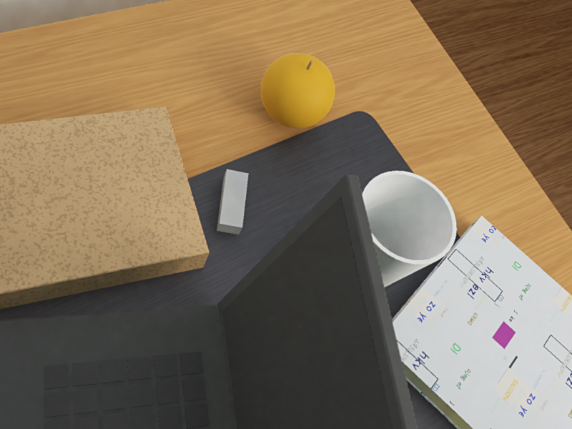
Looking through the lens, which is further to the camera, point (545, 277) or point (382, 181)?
point (545, 277)

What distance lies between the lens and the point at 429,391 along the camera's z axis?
52.5 cm

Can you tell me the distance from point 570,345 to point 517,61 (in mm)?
1734

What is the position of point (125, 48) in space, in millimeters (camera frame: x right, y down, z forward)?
(-151, -157, 614)

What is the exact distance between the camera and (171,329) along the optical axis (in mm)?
491

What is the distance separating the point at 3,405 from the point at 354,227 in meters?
0.275

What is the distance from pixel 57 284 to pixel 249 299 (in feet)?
0.456

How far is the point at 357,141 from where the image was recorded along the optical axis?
635 millimetres

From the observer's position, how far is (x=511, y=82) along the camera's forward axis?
2.063 metres

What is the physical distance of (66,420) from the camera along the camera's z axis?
44.3cm

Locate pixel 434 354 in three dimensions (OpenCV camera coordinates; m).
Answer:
(0.121, 0.114, 0.532)

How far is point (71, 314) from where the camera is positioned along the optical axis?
0.478 meters

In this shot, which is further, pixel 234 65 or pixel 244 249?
pixel 234 65

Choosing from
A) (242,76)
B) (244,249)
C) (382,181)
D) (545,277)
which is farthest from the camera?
(242,76)

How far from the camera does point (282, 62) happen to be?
58.0 cm

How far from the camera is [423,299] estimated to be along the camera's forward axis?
1.813ft

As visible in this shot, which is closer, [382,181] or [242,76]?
[382,181]

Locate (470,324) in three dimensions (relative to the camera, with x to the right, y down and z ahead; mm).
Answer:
(156, 93, 554)

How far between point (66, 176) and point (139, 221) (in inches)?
2.59

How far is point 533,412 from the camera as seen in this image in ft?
1.747

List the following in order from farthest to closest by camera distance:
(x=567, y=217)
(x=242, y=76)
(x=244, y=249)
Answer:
(x=567, y=217) > (x=242, y=76) > (x=244, y=249)

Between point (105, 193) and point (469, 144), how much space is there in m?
0.375

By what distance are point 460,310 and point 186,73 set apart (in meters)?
0.332
